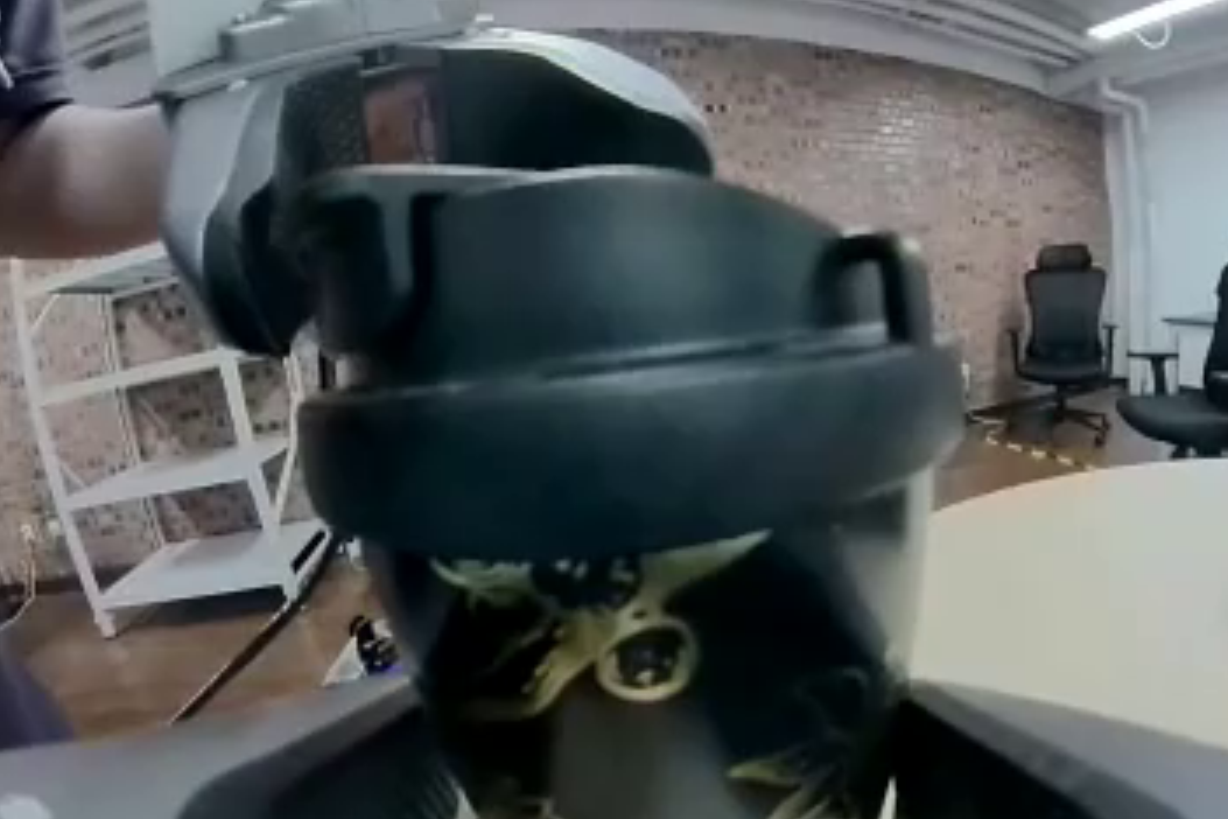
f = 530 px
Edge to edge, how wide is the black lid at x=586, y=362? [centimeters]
3.4 centimeters.

